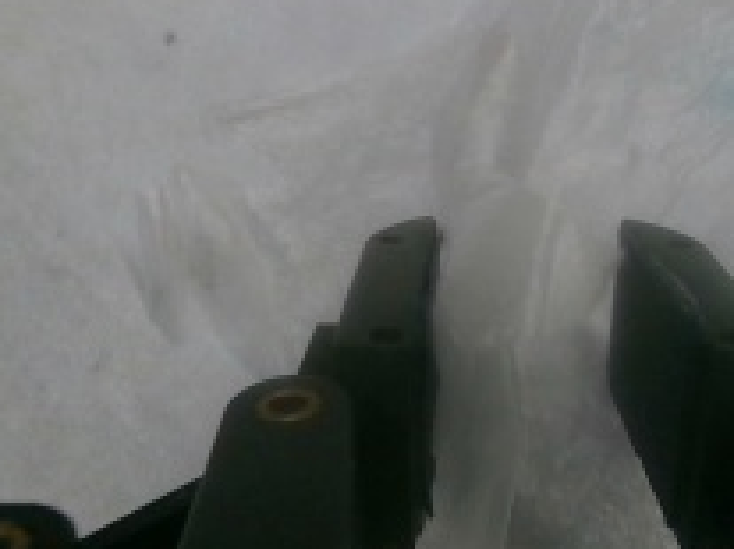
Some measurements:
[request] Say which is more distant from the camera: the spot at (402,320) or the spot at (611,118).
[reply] The spot at (611,118).
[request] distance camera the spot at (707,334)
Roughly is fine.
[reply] 7cm.
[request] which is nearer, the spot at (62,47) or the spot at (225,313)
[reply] The spot at (225,313).
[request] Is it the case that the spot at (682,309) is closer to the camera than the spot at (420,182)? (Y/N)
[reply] Y.
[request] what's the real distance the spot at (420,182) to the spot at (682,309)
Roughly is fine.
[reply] 5cm.
